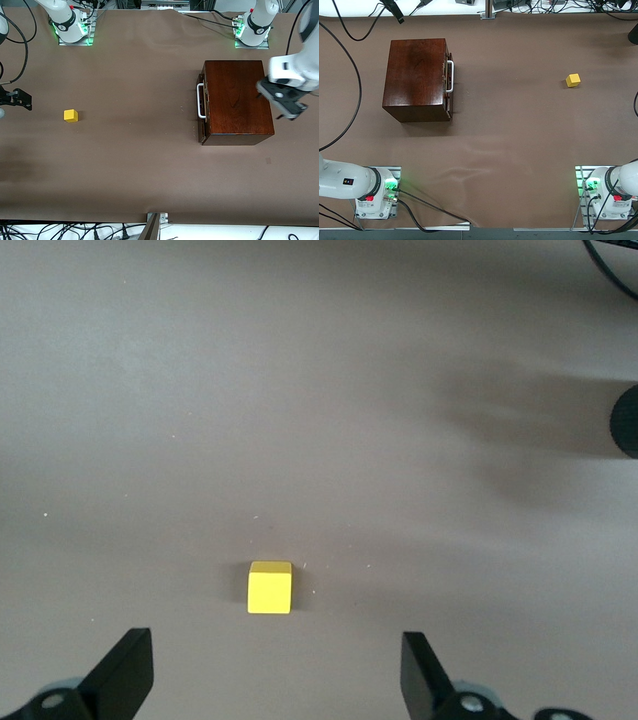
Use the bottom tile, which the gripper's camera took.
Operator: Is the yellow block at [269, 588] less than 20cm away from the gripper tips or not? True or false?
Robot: False.
